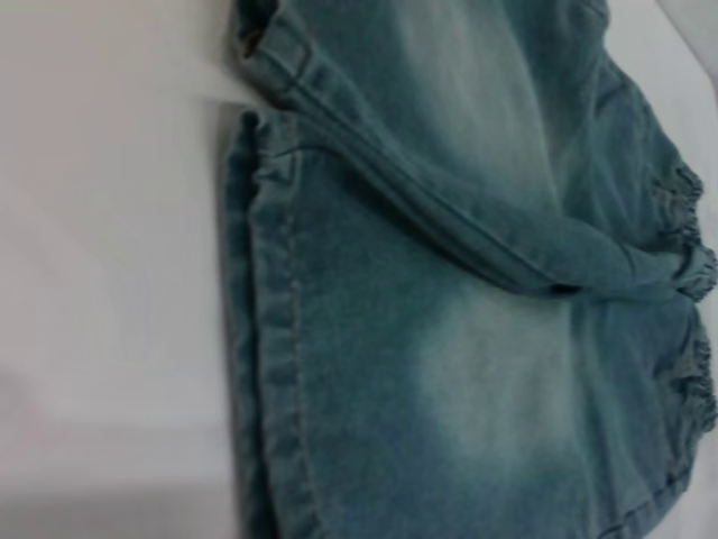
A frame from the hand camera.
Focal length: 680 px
[request] The spot at pixel column 80, row 55 — depth? (Unit: millimeters) Roughly is fine.
[reply] 173 millimetres
[request] depth check: the spot at pixel column 119, row 420 beyond the spot at pixel column 318, row 127? Answer yes or no.
[reply] No
[request] The spot at pixel column 223, row 224 closer than the spot at pixel column 532, row 134? Answer yes or no.
[reply] Yes
